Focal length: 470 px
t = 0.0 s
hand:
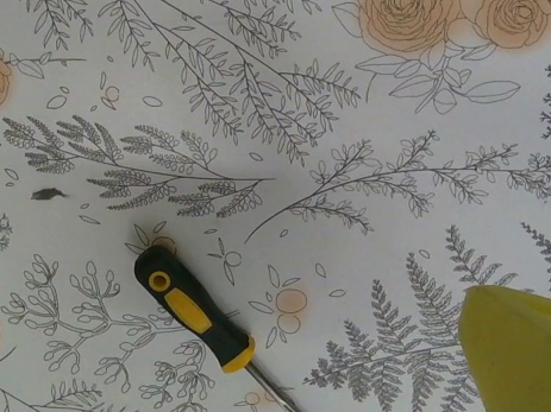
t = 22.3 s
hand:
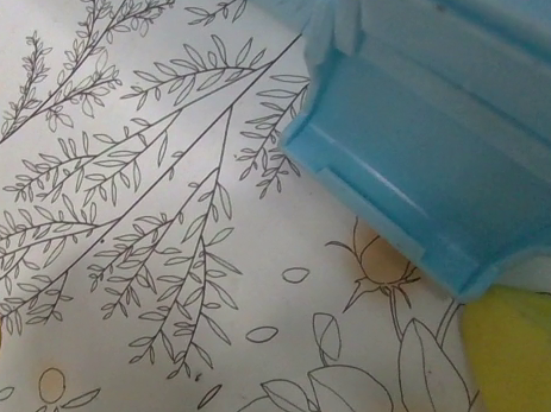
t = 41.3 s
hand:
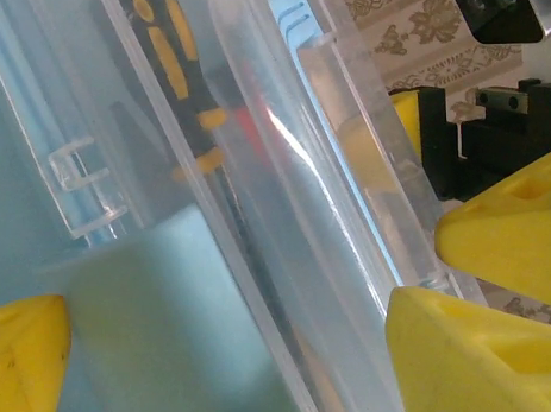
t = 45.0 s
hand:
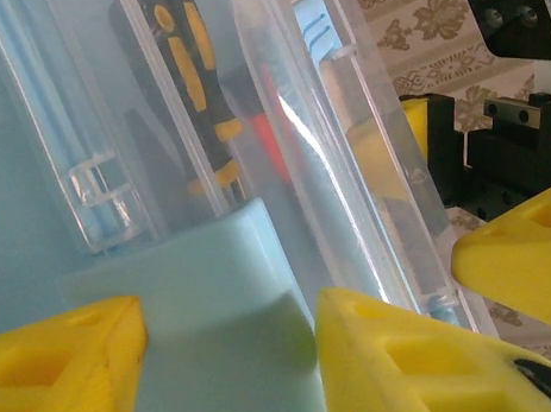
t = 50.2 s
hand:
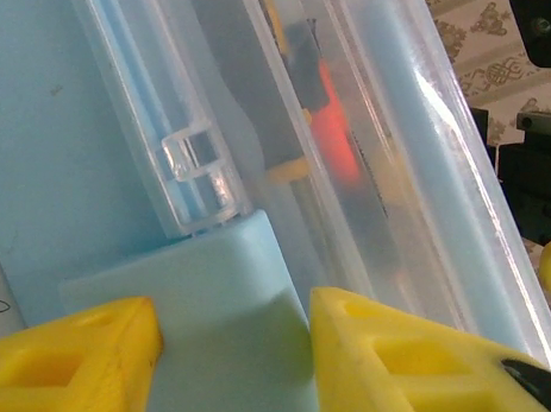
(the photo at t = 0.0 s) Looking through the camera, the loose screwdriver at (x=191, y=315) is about 0.18 meters away.
